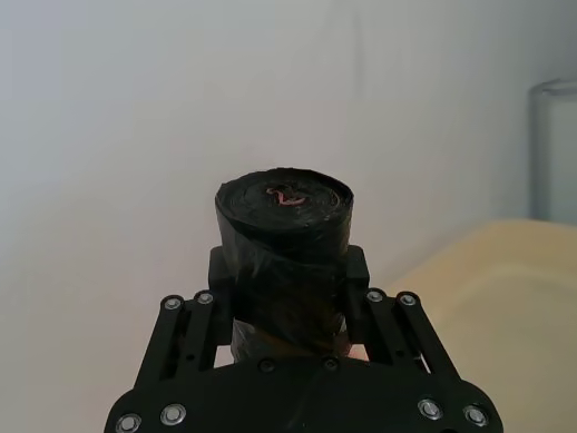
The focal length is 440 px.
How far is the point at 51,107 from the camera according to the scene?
1.087 ft

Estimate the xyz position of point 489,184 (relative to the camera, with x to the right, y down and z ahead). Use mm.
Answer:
(351, -56, 777)

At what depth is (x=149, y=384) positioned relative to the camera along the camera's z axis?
113 mm

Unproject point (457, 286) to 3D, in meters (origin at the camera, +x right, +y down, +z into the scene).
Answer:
(0.240, 0.100, 0.627)

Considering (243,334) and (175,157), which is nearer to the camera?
(243,334)

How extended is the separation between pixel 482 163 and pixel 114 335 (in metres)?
0.640

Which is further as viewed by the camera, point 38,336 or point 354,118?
point 354,118

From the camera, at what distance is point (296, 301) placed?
152 millimetres

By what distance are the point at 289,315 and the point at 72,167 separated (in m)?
0.274

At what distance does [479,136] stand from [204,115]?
0.509 metres

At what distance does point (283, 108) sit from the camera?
47.4cm

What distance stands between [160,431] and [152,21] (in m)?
0.355

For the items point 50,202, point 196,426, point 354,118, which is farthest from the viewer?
point 354,118

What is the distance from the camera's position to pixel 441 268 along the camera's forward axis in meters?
0.625

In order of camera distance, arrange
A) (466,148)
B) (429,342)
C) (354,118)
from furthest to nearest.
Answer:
(466,148) > (354,118) > (429,342)

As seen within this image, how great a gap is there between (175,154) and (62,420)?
0.256 m

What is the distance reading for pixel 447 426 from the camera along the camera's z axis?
10.0 cm

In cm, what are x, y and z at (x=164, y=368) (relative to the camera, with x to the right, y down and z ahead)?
(-3.8, 4.7, 13.1)

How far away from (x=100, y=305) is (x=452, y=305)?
1.528ft

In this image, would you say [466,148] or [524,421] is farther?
[466,148]

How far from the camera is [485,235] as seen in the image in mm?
627

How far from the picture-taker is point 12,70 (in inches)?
12.24

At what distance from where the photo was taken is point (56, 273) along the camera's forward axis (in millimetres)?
357
